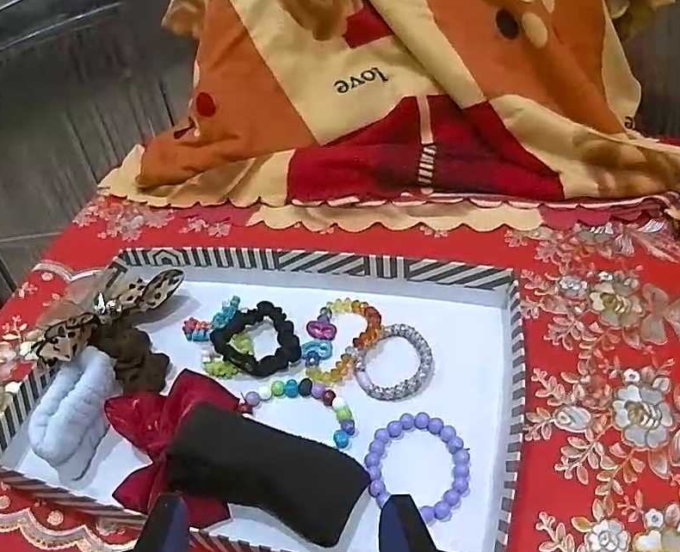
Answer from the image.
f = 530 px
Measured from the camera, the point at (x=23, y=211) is 1.019 m away.
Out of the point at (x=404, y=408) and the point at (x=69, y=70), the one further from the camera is the point at (x=69, y=70).
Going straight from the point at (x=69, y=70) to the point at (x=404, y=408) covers 0.818 m.
